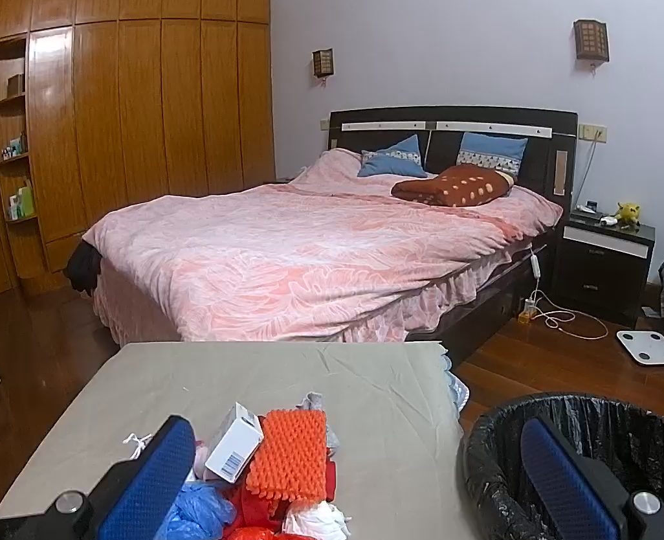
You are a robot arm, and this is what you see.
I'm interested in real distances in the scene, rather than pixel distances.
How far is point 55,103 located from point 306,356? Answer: 3.04 m.
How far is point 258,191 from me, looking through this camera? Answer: 2.30 m.
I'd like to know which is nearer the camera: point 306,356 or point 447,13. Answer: Point 306,356.
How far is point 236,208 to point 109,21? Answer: 2.30 m.
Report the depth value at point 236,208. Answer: 1.83 m.
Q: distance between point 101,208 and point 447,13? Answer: 2.94 m.
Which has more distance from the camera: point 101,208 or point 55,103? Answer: Point 101,208.
